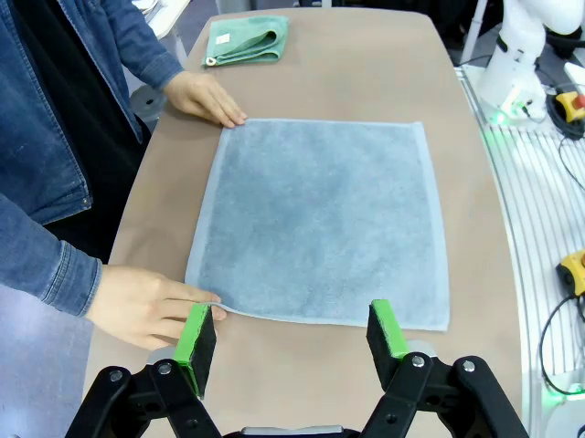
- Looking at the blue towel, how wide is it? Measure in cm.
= 35.3
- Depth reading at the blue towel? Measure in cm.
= 45.7
